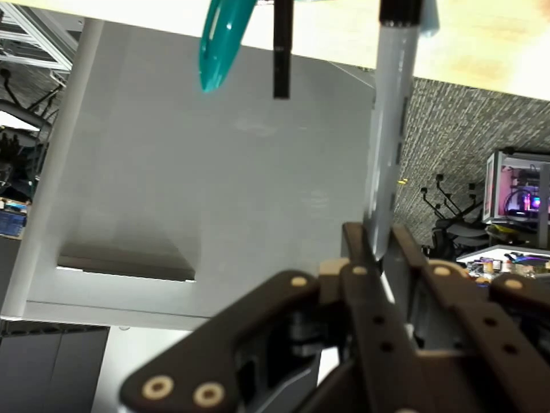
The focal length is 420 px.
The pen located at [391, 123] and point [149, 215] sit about 4.0 ft from each other.
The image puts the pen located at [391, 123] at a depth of 0.4 ft.
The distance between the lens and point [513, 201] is 9.0 ft.
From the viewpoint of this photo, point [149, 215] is 4.2 ft away.
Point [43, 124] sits 9.6 ft from the camera.
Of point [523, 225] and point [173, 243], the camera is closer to point [173, 243].
